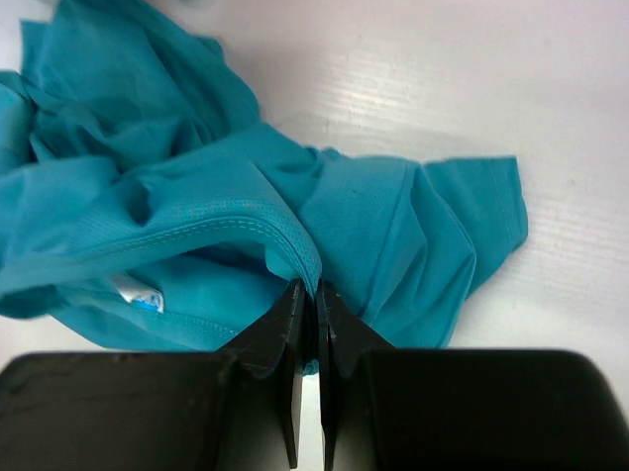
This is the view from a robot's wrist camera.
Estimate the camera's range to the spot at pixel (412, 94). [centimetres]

About 23.4 centimetres.

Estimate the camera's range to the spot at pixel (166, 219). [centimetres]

About 15.5 centimetres.

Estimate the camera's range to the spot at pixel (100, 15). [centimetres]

About 26.7 centimetres.

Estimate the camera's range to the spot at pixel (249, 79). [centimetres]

About 26.2 centimetres.

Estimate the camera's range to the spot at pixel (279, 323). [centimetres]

About 10.1 centimetres.

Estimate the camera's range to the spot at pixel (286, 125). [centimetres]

About 25.6 centimetres.

